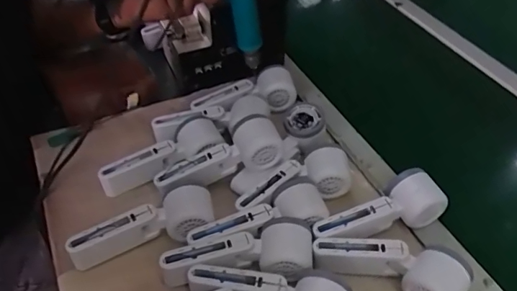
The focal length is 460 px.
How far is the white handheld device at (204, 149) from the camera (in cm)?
60.0
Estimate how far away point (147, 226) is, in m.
0.52
